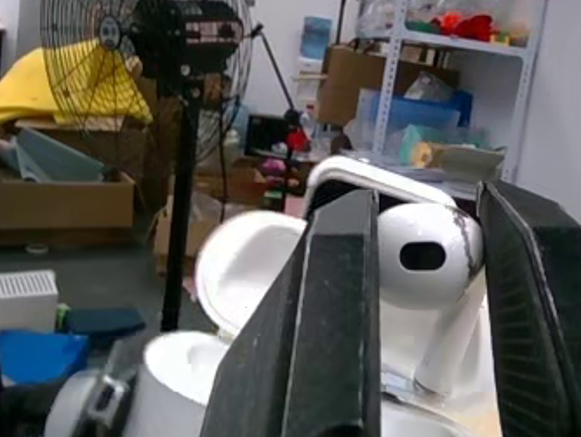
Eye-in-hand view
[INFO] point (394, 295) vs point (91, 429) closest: Point (394, 295).
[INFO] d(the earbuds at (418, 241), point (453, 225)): 6 millimetres.
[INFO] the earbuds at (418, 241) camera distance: 99 millimetres.
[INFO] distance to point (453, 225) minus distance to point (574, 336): 37 millimetres.
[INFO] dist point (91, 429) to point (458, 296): 196 millimetres.
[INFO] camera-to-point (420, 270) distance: 99 millimetres.
